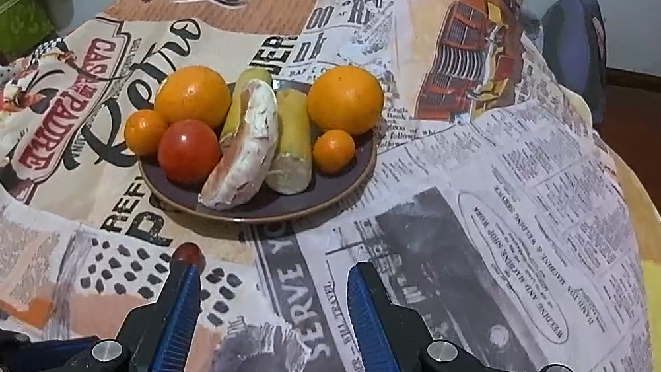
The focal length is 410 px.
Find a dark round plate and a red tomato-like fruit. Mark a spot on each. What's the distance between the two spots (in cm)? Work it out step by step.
Dark round plate: pixel (269, 206), depth: about 28.9 cm
Red tomato-like fruit: pixel (189, 150), depth: about 29.0 cm
Offset across the image: about 7.0 cm
Depth offset = 29.0 - 28.9 = 0.1 cm
Distance = sqrt(offset across the image^2 + depth offset^2) = sqrt(7.0^2 + 0.1^2) = 7.0 cm
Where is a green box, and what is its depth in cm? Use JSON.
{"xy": [9, 24], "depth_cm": 127.9}
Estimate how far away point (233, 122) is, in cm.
32.5
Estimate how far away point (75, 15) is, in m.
1.522
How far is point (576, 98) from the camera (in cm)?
40.4
